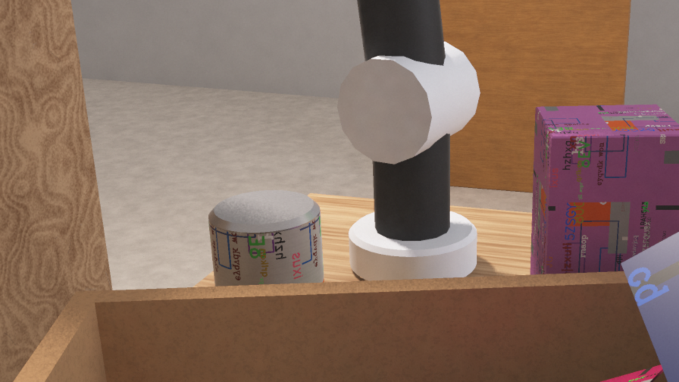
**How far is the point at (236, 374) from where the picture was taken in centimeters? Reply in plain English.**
It's 42.0 centimetres away.

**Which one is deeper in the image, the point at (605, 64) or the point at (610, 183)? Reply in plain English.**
The point at (605, 64) is further.

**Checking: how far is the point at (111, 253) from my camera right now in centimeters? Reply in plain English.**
It's about 245.2 centimetres away.

